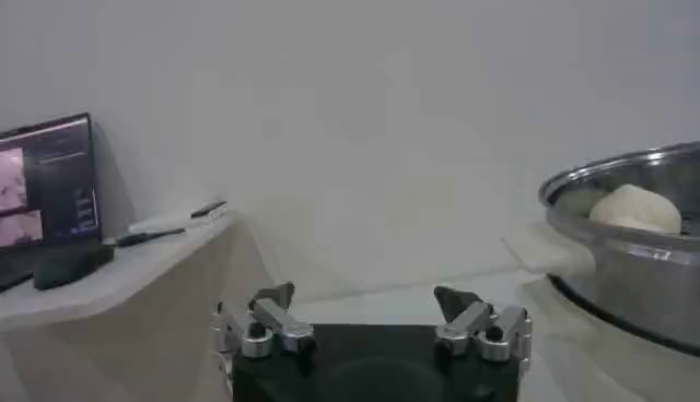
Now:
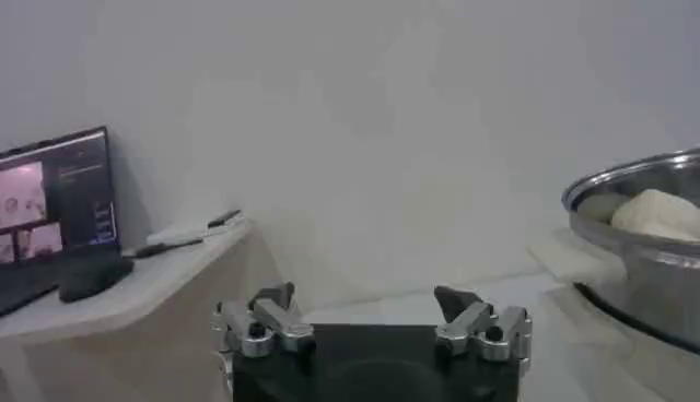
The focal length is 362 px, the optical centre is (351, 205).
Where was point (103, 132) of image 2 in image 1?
[86, 119]
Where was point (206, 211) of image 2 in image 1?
[190, 202]
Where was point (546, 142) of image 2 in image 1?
[531, 138]
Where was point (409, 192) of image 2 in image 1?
[395, 186]
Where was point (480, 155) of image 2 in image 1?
[466, 150]
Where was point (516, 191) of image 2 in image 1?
[501, 187]
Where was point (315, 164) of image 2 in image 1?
[301, 156]
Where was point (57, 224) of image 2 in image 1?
[37, 212]
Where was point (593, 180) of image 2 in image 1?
[571, 175]
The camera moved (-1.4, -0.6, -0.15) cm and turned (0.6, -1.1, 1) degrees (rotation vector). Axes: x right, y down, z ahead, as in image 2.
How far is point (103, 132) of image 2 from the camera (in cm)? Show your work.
Same point in image 1: (86, 119)
Lens distortion: small
With the camera's turn undone = (86, 119) rotated by (-0.6, 1.1, -1) degrees = (96, 129)
Shift in x = 96 - 103 = -7 px, too small to triangulate
Depth: about 70.9 cm
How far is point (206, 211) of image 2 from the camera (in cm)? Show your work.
Same point in image 1: (190, 202)
Lens distortion: small
With the camera's turn undone = (190, 202) rotated by (-0.6, 1.1, -1) degrees = (198, 209)
Shift in x = 198 - 206 = -8 px, too small to triangulate
Depth: about 72.8 cm
